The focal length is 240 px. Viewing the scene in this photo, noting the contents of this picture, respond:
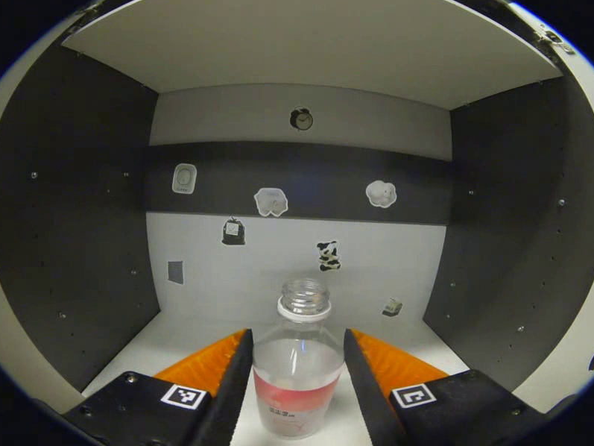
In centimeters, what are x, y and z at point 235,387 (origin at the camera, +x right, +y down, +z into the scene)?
(-2.9, 8.7, 8.3)

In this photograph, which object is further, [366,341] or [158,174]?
[158,174]

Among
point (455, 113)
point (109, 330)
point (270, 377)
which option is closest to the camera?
point (270, 377)

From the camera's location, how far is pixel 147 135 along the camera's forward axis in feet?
0.974

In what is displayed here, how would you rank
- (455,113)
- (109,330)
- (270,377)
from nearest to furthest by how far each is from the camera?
(270,377)
(109,330)
(455,113)

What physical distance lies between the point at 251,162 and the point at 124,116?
205 mm

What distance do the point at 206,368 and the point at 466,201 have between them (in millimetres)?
367

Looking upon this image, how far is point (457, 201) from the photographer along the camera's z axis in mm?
302

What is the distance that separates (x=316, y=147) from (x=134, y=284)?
34.8cm

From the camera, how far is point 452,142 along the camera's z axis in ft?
1.002

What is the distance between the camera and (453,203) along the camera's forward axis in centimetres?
31.4

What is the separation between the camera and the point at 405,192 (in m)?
0.317

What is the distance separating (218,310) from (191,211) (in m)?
0.183

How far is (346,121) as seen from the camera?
1.000 ft

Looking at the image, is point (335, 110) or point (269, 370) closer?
point (269, 370)

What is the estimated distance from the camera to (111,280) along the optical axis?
0.230 m

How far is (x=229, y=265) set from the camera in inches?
13.09

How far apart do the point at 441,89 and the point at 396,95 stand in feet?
0.250

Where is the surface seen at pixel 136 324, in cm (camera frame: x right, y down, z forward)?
(-24.5, 17.1, 26.8)

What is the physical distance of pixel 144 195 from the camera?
314mm

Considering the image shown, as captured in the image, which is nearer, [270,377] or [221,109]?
[270,377]

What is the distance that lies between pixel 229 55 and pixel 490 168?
14.47 inches

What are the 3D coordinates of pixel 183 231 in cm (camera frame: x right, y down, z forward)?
(-16.8, 1.4, 32.5)
